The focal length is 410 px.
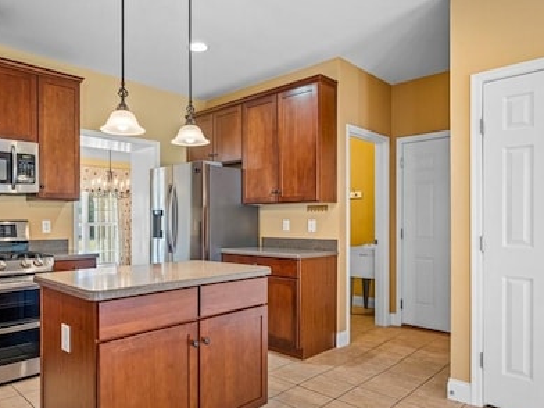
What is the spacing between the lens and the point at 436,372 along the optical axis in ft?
11.3

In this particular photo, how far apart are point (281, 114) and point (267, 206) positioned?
102 cm

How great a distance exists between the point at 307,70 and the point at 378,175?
1488 mm

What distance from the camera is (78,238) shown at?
3.85m

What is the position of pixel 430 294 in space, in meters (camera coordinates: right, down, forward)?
(1.71, 1.01, 4.72)

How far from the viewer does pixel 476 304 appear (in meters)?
2.90

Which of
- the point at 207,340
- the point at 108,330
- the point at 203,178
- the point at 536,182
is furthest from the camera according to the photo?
the point at 203,178

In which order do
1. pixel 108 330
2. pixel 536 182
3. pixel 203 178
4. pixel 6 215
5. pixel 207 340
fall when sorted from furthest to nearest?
pixel 203 178
pixel 6 215
pixel 536 182
pixel 207 340
pixel 108 330

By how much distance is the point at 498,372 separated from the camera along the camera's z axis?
280cm

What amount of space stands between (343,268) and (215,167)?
1638mm

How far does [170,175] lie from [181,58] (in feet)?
3.91

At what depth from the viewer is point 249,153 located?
14.4ft

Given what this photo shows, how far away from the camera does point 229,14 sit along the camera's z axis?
3222 millimetres

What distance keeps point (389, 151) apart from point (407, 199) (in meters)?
0.58

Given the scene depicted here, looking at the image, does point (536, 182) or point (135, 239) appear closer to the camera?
point (536, 182)

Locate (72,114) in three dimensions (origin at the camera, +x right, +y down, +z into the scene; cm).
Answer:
(-183, -82, 355)

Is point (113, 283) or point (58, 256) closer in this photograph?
point (113, 283)

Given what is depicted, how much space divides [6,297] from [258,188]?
2541 millimetres

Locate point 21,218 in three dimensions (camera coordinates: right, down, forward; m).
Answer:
(-2.27, 0.13, 3.40)

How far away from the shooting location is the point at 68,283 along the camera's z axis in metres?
1.71

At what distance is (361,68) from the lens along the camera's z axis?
4453 millimetres

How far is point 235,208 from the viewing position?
4409 millimetres

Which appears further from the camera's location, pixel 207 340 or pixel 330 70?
pixel 330 70
